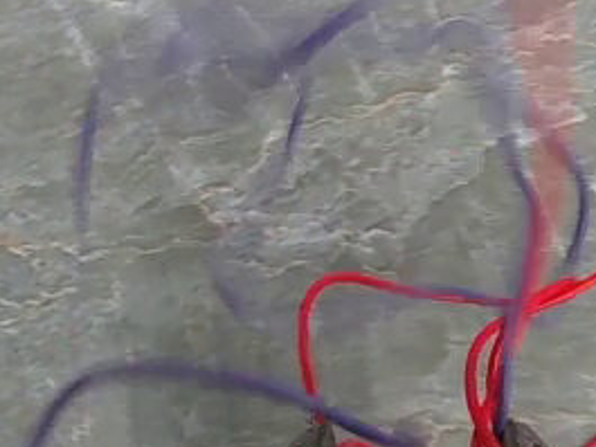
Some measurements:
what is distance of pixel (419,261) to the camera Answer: About 20.1 cm.
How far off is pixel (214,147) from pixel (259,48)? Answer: Best guess: 2.6 cm.
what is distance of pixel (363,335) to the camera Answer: Its depth is about 19.5 cm.
